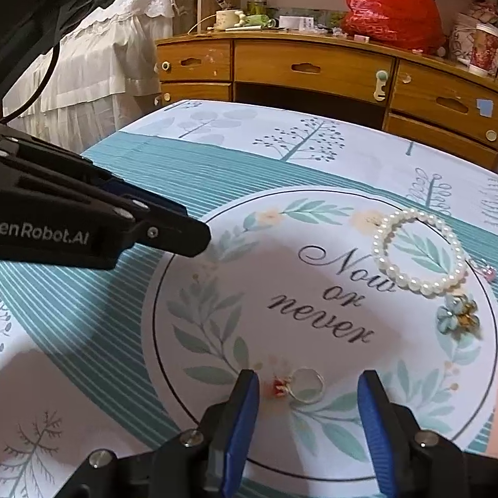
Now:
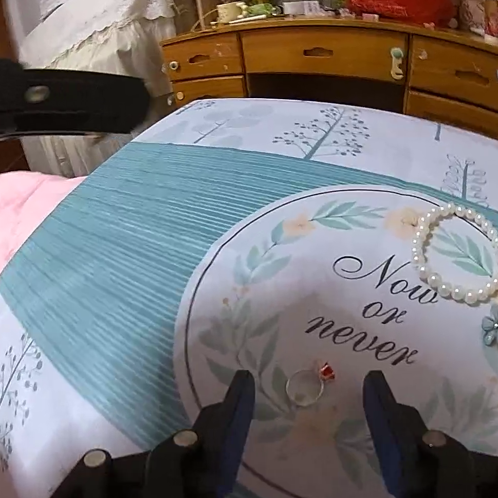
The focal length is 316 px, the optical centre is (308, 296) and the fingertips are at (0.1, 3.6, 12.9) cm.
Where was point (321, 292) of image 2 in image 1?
[286, 274]
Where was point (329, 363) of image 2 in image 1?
[289, 336]
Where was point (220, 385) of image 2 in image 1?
[186, 352]
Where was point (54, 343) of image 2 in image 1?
[25, 307]
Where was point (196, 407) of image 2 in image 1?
[160, 372]
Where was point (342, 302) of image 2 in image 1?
[304, 285]
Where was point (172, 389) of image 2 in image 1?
[138, 353]
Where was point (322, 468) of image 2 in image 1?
[279, 436]
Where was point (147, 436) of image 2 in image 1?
[110, 398]
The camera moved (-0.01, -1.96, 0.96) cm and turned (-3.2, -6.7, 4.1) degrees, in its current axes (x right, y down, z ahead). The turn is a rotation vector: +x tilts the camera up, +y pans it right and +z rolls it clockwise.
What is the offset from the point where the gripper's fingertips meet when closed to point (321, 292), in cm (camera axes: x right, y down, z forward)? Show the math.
Match in image 1: (286, 274)
Lens distortion: small
With the camera's turn undone = (286, 274) rotated by (3.2, 6.7, -4.1) degrees = (321, 257)
Shift in y = 257 − 292 = -35 px
Pixels from centre = 257 − 296 = -39 px
Depth = (focal length × move down − pixels from centre × move ahead) ÷ shift = (316 × (-1.96) − (-39) × 0.96) ÷ (-35) = (-619.36 − (-37.44)) ÷ (-35) = -581.92 ÷ (-35) = 16.6 cm
Right of the camera = (x − centre x) × depth ÷ focal length = (321 − 308) × 16.6 ÷ 316 = 0.7 cm
Down from the camera = (y − centre y) × depth ÷ focal length = (292 − 296) × 16.6 ÷ 316 = -0.2 cm
From the fingertips = (right, down, depth) − fingertips = (0.7, -0.2, 16.6) − (0.1, 3.6, 12.9) = (0.6, -3.8, 3.7) cm
Between the fingers? no
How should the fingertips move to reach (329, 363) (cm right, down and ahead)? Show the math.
Match in image 1: (289, 336)
Lens distortion: small
With the camera's turn undone = (289, 336) rotated by (3.2, 6.7, -4.1) degrees = (328, 318)
Shift in y = 318 − 363 = -45 px
Pixels from centre = 318 − 296 = 22 px
Depth = (focal length × move down − pixels from centre × move ahead) ÷ shift = (316 × (-1.96) − 22 × 0.96) ÷ (-45) = (-619.36 − 21.12) ÷ (-45) = -640.48 ÷ (-45) = 14.2 cm
Right of the camera = (x − centre x) × depth ÷ focal length = (329 − 308) × 14.2 ÷ 316 = 0.9 cm
Down from the camera = (y − centre y) × depth ÷ focal length = (363 − 296) × 14.2 ÷ 316 = 3.0 cm
From the fingertips = (right, down, depth) − fingertips = (0.9, 3.0, 14.2) − (0.1, 3.6, 12.9) = (0.8, -0.6, 1.3) cm
Between the fingers? maybe
